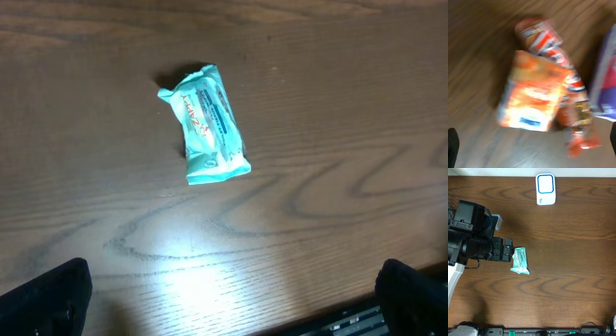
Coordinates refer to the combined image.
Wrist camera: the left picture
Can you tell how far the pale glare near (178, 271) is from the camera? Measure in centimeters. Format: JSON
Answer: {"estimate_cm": 35.8}
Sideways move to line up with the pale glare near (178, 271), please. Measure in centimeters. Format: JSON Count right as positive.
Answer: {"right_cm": -6.3}
